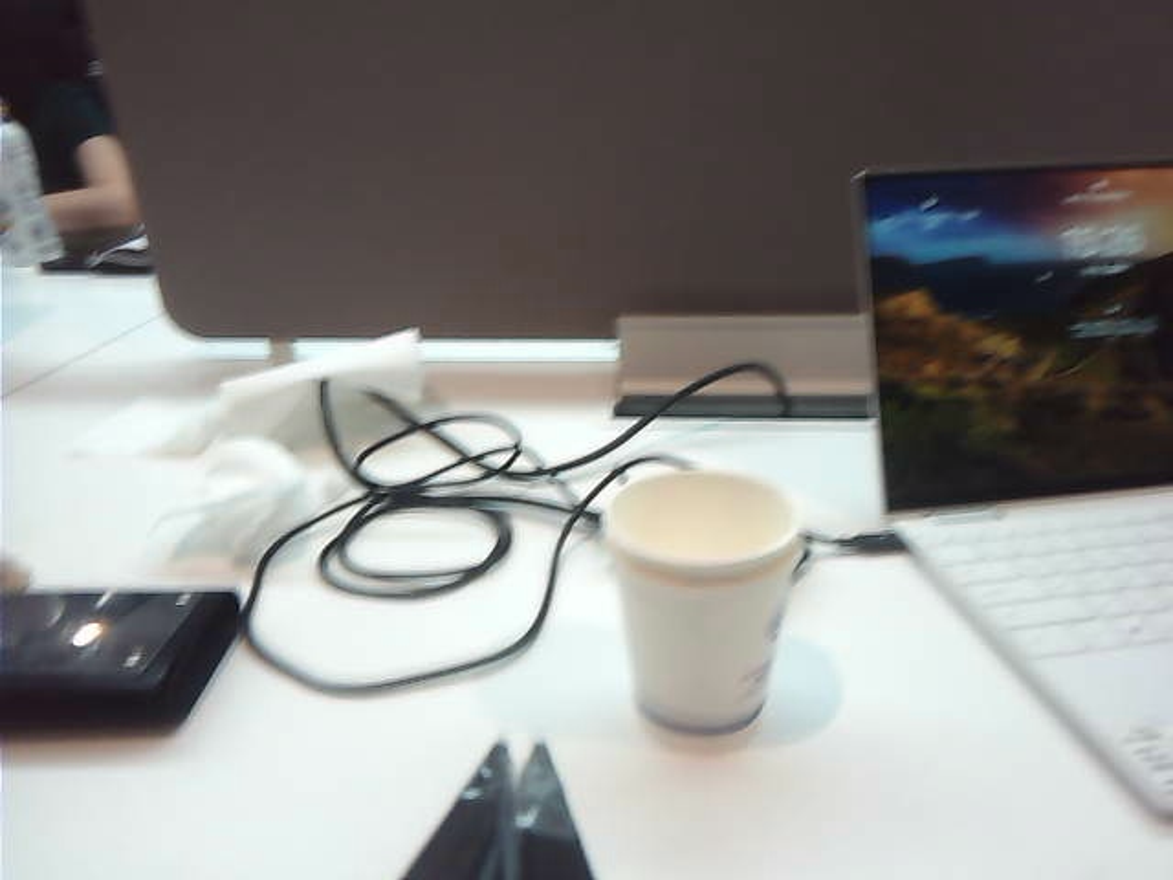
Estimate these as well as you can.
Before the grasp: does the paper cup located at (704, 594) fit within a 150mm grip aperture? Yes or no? yes
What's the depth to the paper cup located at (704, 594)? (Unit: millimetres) 284mm
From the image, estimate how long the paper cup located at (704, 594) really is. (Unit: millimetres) 101mm
